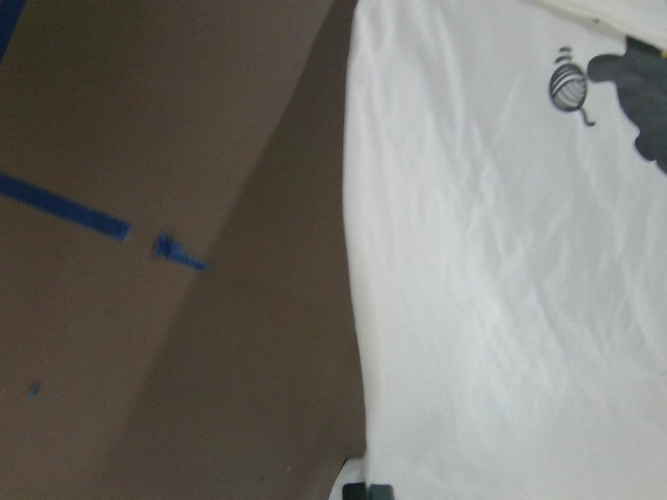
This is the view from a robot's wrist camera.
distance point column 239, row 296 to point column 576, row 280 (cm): 23.8
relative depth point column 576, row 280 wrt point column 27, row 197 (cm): 8.9
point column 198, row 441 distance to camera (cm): 29.8
